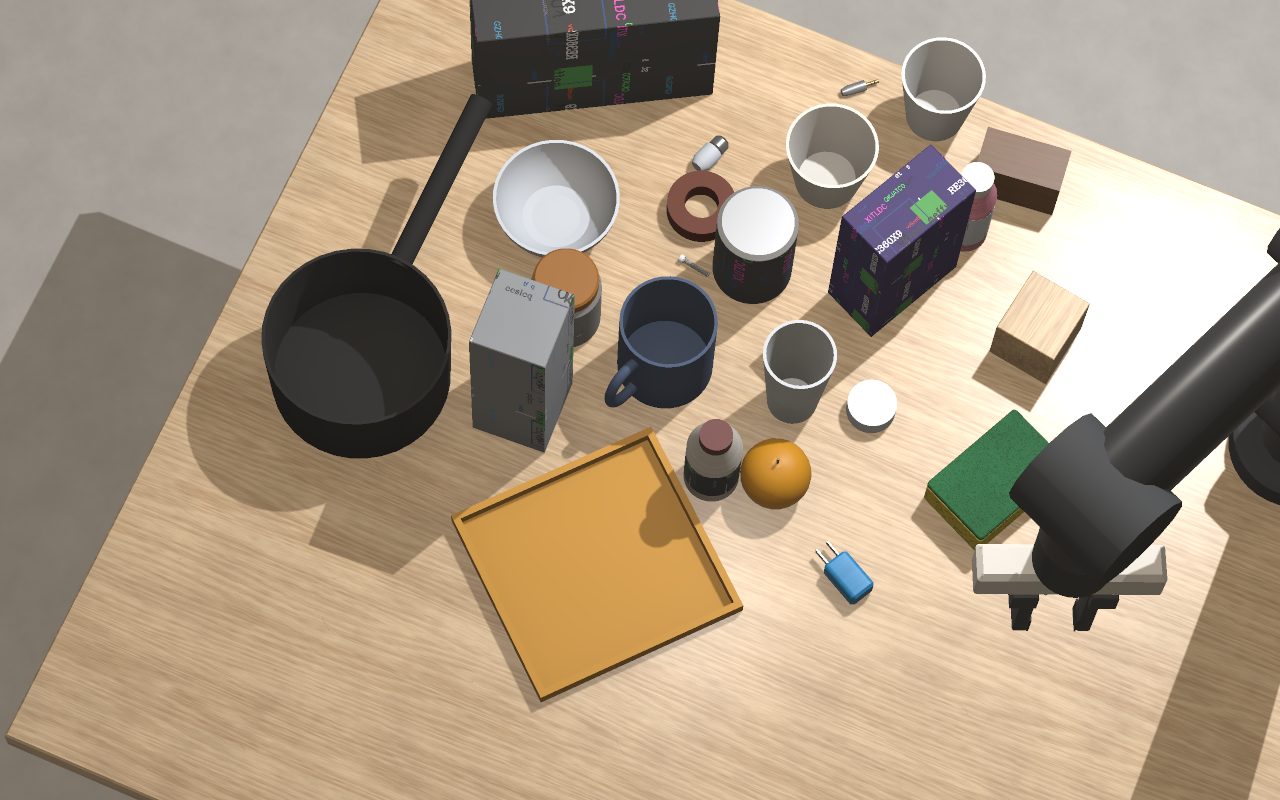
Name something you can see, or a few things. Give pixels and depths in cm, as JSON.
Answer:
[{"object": "bottle", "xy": [713, 460], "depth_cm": 339.3}, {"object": "cap", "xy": [871, 406], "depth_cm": 348.9}]

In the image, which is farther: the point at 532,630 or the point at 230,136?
the point at 230,136

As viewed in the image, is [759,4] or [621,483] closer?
[621,483]

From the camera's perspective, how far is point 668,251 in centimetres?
355.9

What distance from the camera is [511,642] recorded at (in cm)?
341.7

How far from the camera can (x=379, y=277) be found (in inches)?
137.63

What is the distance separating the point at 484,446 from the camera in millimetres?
3485

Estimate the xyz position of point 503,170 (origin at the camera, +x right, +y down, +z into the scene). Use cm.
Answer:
(-12.6, -21.2, 353.2)

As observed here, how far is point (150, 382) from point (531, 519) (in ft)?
2.927

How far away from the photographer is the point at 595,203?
356.3 cm

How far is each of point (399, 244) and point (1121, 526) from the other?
832mm

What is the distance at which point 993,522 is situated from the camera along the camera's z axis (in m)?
3.430

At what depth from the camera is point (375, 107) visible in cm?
360.5

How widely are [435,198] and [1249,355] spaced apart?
0.863 m

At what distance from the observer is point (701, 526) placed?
344.7 centimetres

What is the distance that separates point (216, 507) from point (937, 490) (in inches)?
25.64

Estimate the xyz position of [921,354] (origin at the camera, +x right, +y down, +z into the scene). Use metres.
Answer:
(0.260, -0.042, 3.529)

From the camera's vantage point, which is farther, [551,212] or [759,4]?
[759,4]
